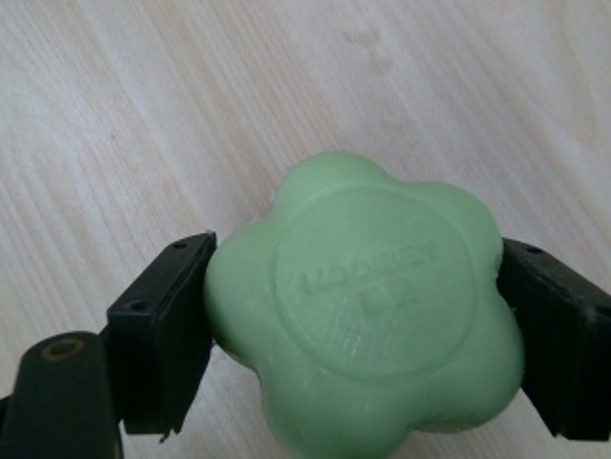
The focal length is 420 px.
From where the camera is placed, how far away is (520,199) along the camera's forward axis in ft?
0.468

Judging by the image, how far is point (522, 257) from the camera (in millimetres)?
81

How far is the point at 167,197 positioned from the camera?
0.465ft

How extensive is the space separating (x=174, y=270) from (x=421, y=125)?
101 mm

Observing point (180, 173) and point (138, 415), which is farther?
point (180, 173)

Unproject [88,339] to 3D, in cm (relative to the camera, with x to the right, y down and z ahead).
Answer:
(-3.4, 1.7, 6.5)

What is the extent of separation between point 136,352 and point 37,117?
4.54 inches

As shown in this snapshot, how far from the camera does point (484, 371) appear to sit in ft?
0.226

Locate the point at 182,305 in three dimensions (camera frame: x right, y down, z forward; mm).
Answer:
(-22, 13, 74)

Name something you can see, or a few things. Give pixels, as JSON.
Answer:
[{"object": "green flower-shaped soap", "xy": [365, 303]}]

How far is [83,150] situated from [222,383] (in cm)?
9.3

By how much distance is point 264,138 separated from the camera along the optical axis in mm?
142

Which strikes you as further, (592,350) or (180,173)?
(180,173)

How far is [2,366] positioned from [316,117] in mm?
136

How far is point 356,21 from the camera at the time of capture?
0.143 m

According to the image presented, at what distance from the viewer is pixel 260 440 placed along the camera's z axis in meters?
0.141

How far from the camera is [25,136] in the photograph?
0.464ft
